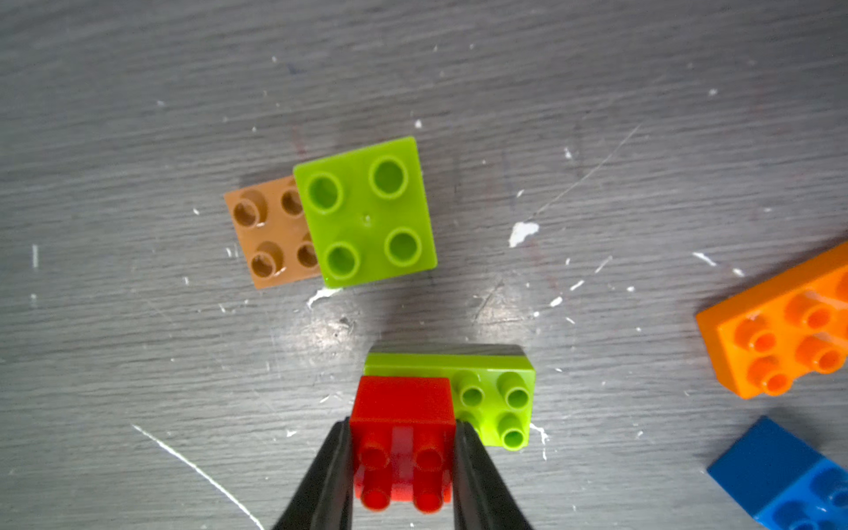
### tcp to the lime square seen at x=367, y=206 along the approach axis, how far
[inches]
Around 0.4in to go.

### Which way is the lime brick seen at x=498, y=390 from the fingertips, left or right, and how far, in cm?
My estimate is 3.0cm to the right.

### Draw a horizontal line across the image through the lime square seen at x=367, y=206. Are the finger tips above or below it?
In the image, the finger tips are below the lime square seen at x=367, y=206.

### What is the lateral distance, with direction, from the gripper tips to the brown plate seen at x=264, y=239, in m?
0.049m to the left.

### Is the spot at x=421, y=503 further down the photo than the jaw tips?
Yes.

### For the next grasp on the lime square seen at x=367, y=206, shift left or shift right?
Left, that's it.

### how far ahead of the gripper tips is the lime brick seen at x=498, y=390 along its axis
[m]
0.015m along the approach axis.

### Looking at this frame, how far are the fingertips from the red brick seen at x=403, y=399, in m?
Around 0.012m to the red brick seen at x=403, y=399.

